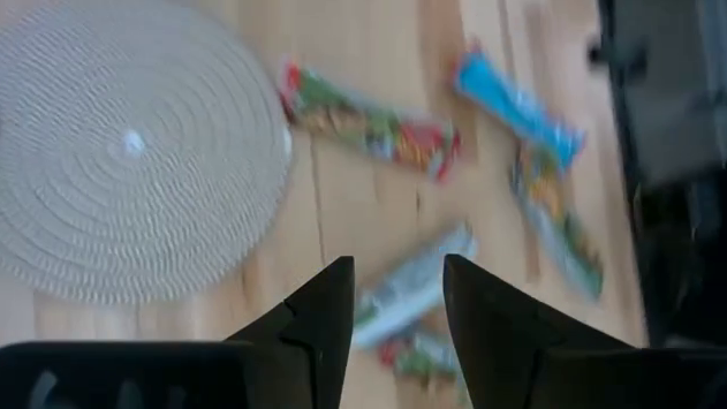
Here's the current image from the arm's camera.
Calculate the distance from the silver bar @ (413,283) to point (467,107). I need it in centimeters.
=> 15.0 cm.
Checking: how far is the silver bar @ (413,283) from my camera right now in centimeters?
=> 25.2 cm.
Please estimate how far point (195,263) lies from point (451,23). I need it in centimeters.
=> 26.6 cm.
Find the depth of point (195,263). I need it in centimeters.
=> 23.7 cm.
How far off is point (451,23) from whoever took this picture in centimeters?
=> 30.5 cm.
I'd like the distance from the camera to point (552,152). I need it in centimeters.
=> 28.8 cm.
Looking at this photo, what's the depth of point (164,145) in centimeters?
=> 24.0 cm.
